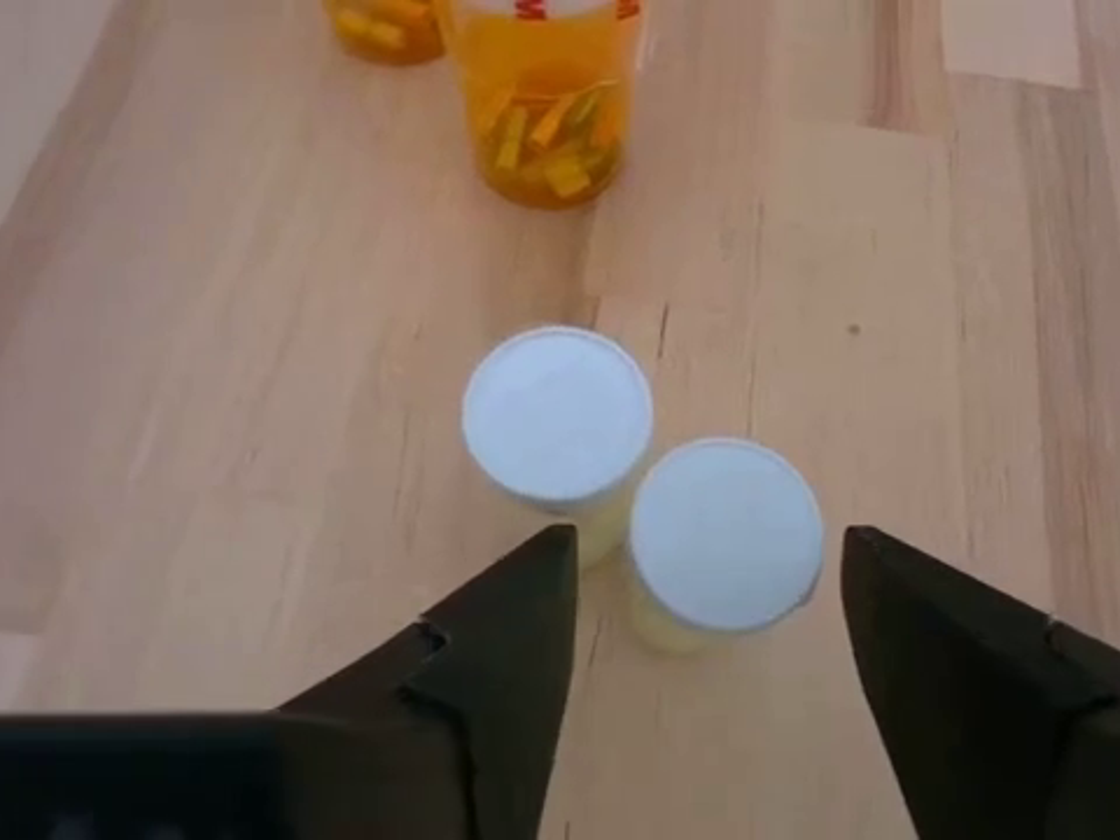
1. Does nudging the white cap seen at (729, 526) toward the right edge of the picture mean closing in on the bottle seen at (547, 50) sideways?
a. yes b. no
b
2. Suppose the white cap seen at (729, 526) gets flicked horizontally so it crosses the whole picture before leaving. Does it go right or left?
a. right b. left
b
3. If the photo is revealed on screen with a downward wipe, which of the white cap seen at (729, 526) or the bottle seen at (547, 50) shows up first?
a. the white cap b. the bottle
b
